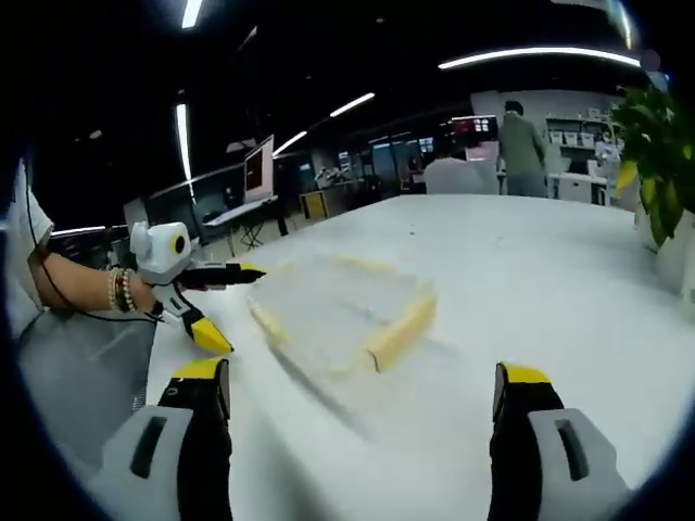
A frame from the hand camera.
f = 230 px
Would you say the point at 382,125 sits under 600 cm away from the camera? Answer: Yes.
From the camera, how far is the point at 411,175? (Unit: centimetres) Digits only. Answer: 490.3
what's the real distance the point at 193,170 to the point at 382,125
(Unit: centimetres) Digits only. Answer: 473.3
From the camera's point of view, is the point at 263,154 or the point at 193,170 farther away? Answer: point at 193,170
Quick one: the point at 509,271 or the point at 362,220, which is farther out from the camera? Answer: point at 362,220
how far is it the point at 263,154 to the point at 509,271
(Unit: centimetres) Digits only. Answer: 91.1
Let me know the depth of the point at 272,344. (Unit: centimetres) Digits only. Answer: 24.4
